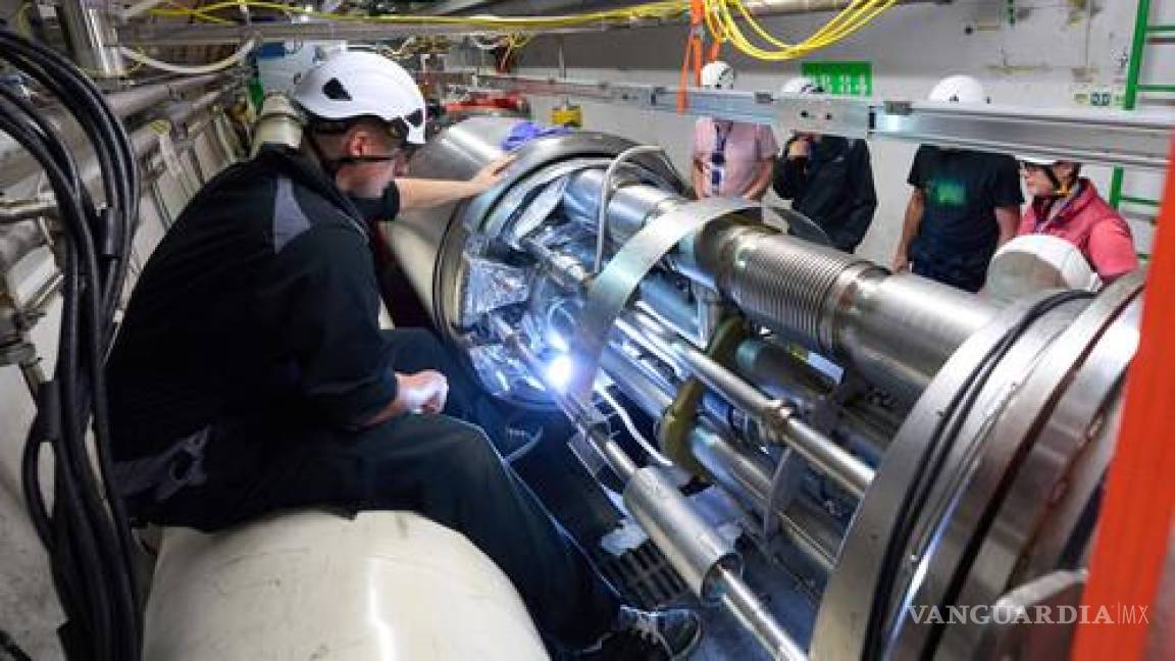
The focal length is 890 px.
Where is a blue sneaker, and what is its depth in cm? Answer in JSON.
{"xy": [649, 637], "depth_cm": 201.9}
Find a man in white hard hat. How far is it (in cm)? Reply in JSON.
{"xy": [325, 371], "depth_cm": 170.7}
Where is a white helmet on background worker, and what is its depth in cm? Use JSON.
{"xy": [363, 92], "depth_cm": 195.2}
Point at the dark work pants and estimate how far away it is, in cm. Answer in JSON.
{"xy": [411, 482], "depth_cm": 175.4}
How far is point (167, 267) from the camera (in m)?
1.710
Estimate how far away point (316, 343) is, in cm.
168.9
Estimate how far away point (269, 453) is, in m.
1.722
